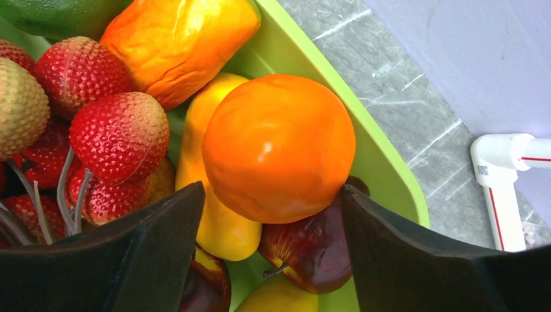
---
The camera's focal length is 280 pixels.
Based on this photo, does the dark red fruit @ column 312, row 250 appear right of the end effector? Yes.
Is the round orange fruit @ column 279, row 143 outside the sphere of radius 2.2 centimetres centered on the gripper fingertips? Yes.
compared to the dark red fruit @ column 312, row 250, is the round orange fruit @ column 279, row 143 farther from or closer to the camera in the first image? Closer.
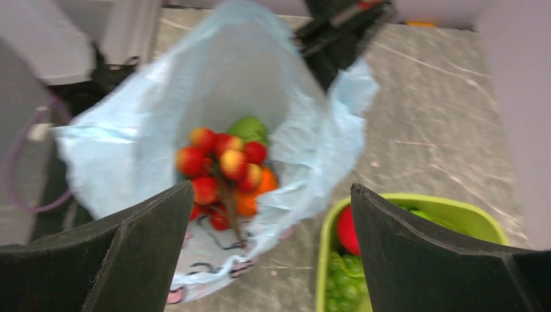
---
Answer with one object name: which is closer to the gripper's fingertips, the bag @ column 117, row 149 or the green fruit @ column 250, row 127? The bag.
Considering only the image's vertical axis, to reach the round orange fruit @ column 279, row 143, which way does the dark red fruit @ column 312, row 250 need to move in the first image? Up.
